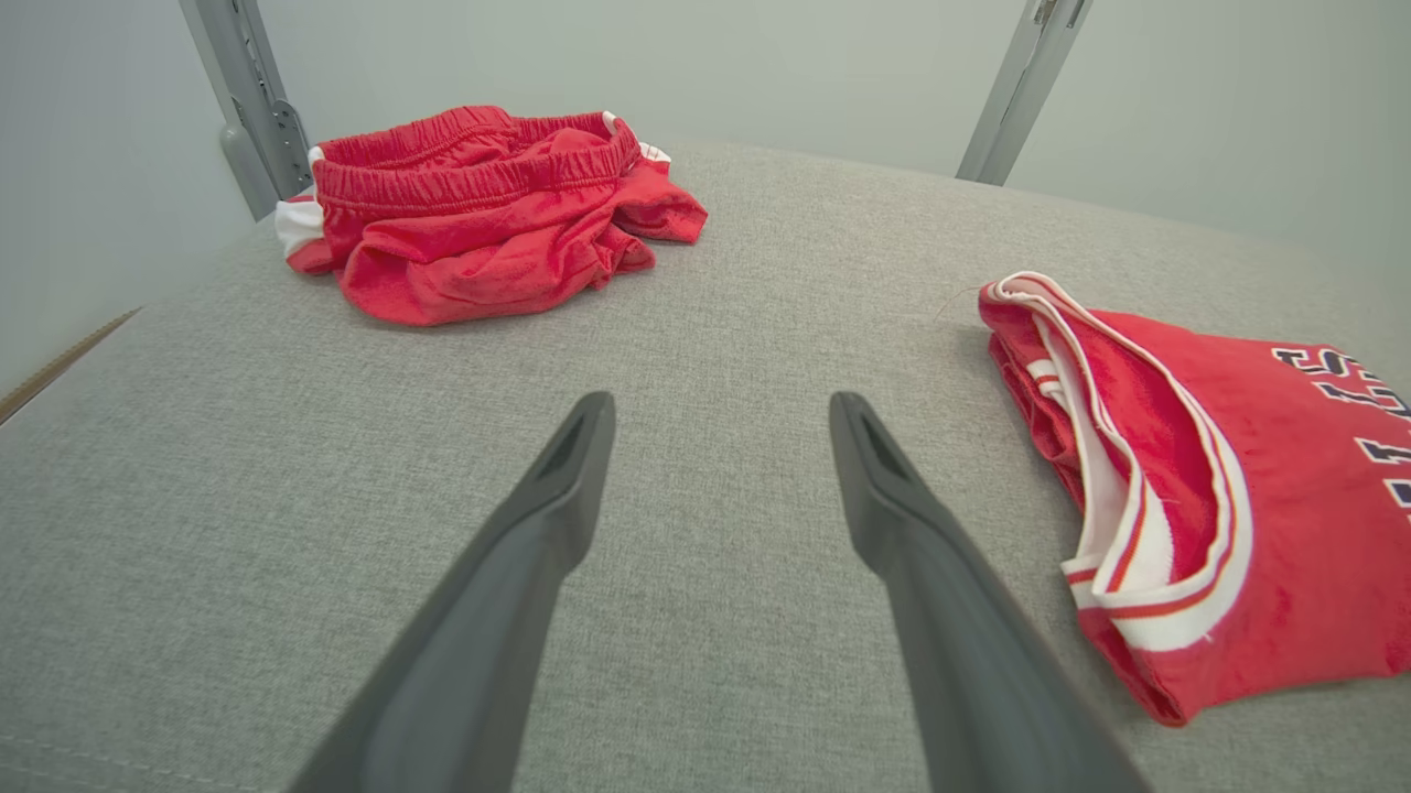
How long is the garment at [477, 207] please?
=> roughly 20.1 cm
Checking: how far is the garment at [477, 207] from my camera right now?
=> roughly 24.3 cm
